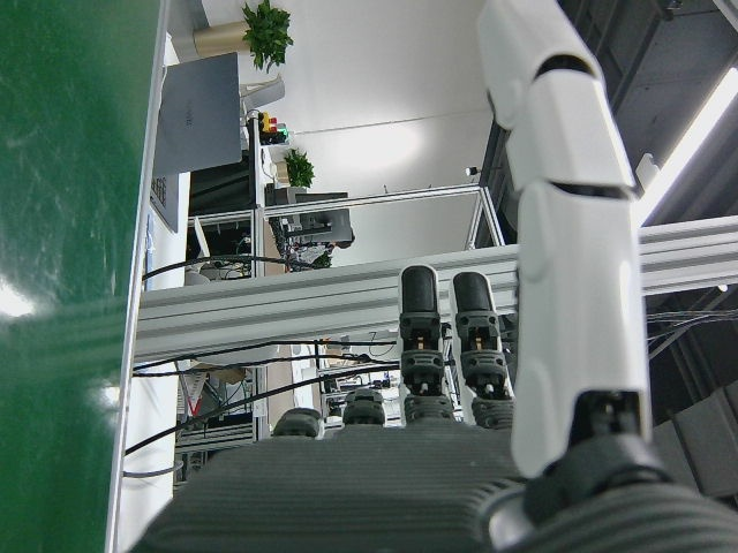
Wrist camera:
- quick check: the point at (564, 142) or the point at (63, 499) closer to cam?
= point at (564, 142)
- I'm trying to tell which is farther from the camera, the point at (60, 512) or the point at (329, 457).
= point at (60, 512)
- Need depth of the point at (518, 524) from the camera. I need it in inches.
= 3.3
- Work out how far the point at (107, 112) is from the camera's viewpoint. I need it in inches.
= 13.3
